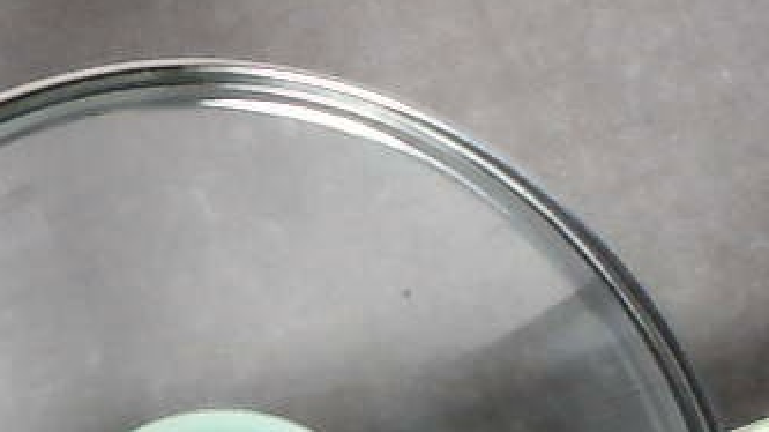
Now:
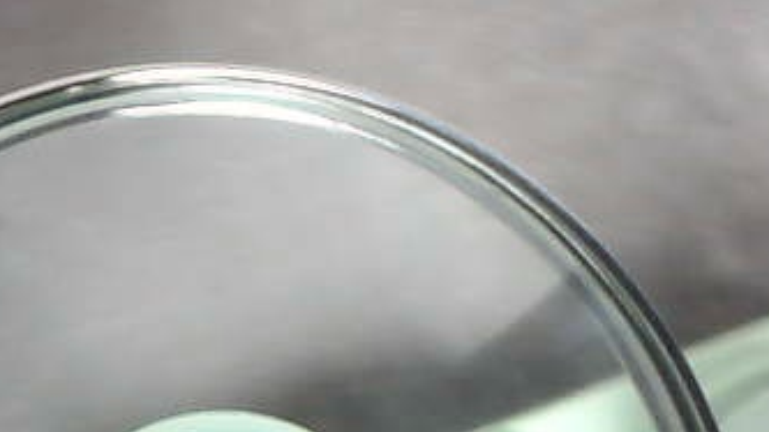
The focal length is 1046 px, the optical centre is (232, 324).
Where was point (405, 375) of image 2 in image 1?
[601, 386]
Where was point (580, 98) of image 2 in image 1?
out of view
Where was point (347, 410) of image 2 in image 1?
[540, 420]
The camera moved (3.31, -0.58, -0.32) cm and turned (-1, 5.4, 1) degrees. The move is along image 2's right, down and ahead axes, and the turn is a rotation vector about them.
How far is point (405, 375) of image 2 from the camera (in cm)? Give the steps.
Same point in image 1: (601, 386)
Lens distortion: small
With the camera's turn undone = (601, 386) rotated by (1, -5.4, -1) degrees = (494, 361)
Shift in x = 494 - 405 = 89 px
Pixels from centre = 494 - 232 = 262 px
Depth = (focal length * move right - pixels from centre * move ahead) / shift = (1046 * 3.31 - 262 * (-0.32)) / 89 = (3462.26 - (-83.84)) / 89 = 3546.1 / 89 = 39.8 cm
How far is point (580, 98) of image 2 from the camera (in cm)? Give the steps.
Same point in image 1: out of view, so can't triangulate
Estimated depth: about 43.4 cm
